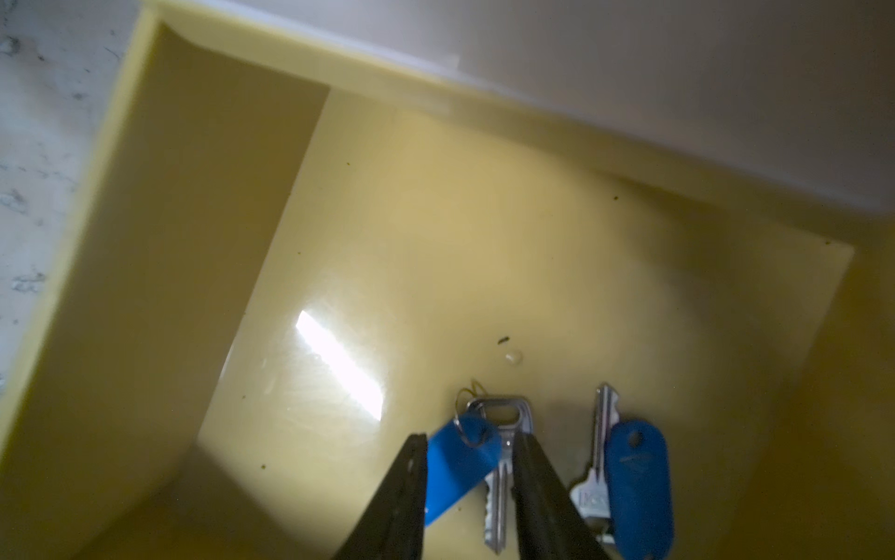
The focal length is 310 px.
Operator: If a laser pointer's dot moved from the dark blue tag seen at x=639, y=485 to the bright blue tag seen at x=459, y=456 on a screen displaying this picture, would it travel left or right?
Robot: left
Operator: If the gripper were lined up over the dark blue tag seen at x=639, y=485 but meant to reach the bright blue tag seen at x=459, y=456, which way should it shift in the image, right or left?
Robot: left
